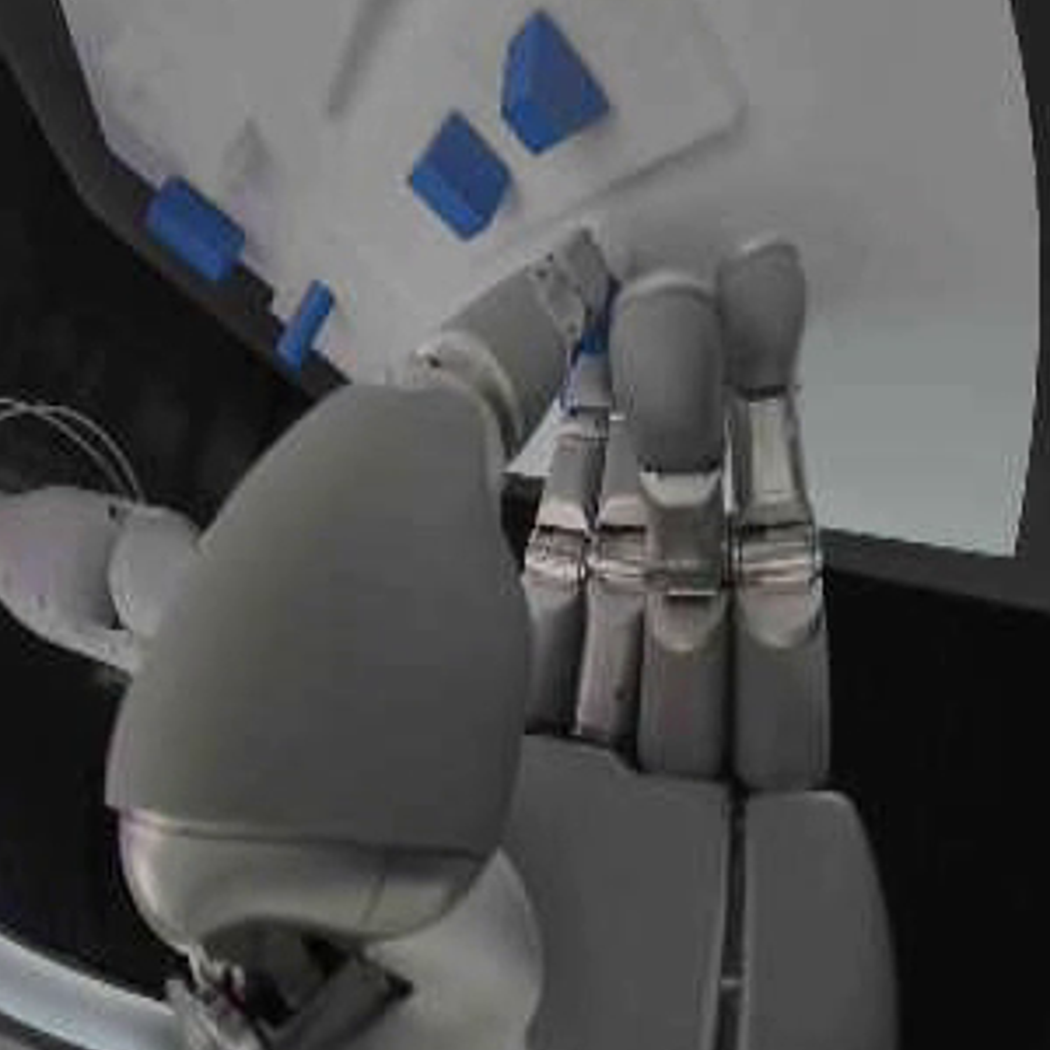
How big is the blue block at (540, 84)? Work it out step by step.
Actual span ≈ 1.8 cm
Endpoints: (511, 41), (572, 131)
Span in pixels = √((572 - 511)² + (131 - 41)²) = 109 px
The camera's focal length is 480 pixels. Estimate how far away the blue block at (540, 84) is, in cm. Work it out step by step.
Distance from the camera = focal length · actual span / span in pixels = 480 · 1.8 / 109 = 7.9 cm
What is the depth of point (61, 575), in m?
0.278
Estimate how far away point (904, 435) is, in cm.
10.5
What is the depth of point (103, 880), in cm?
84.6
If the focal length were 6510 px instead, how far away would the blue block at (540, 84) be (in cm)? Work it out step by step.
Distance from the camera = focal length · actual span / span in pixels = 6510 · 1.8 / 109 = 107.5 cm
